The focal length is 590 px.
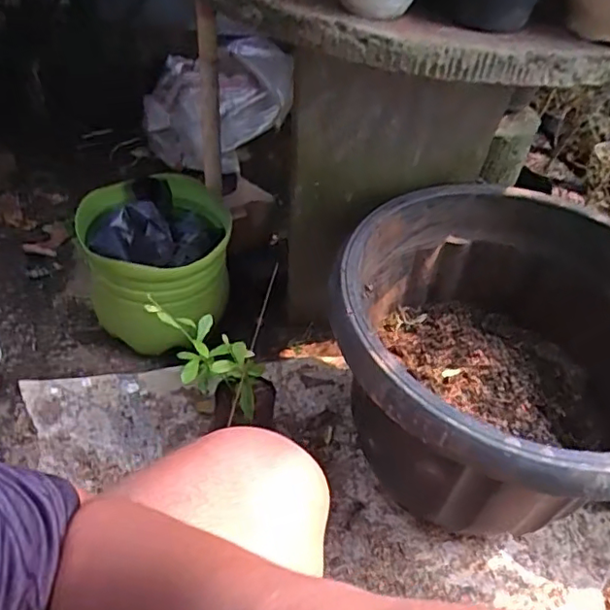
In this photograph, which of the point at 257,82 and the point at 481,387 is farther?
the point at 257,82

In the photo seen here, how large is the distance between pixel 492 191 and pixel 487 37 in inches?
12.84

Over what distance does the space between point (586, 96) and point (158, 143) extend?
1.012m

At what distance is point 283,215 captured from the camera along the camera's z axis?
1.295m

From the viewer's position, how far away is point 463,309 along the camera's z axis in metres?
1.006

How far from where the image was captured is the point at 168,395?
3.298ft

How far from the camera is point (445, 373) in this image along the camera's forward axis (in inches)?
32.35

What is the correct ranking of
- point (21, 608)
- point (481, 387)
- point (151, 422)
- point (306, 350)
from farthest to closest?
point (306, 350) > point (151, 422) > point (481, 387) > point (21, 608)

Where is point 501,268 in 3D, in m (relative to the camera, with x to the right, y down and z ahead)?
(0.320, -0.059, 0.951)

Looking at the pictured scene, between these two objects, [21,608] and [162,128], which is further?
[162,128]

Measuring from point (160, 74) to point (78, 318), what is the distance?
869mm

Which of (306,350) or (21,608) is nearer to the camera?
(21,608)

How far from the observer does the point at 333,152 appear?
940 mm

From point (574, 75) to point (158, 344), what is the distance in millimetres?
748

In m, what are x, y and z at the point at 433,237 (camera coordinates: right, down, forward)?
(0.200, -0.105, 0.911)

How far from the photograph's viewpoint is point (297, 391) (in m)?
1.041

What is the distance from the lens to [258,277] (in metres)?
1.392

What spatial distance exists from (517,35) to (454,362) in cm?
43.3

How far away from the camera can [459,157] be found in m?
0.885

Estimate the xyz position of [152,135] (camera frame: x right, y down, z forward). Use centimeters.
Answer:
(-39.9, -44.5, 153.8)

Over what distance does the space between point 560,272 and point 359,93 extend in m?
0.428

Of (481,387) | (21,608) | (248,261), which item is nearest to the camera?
(21,608)

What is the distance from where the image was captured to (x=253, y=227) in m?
1.280
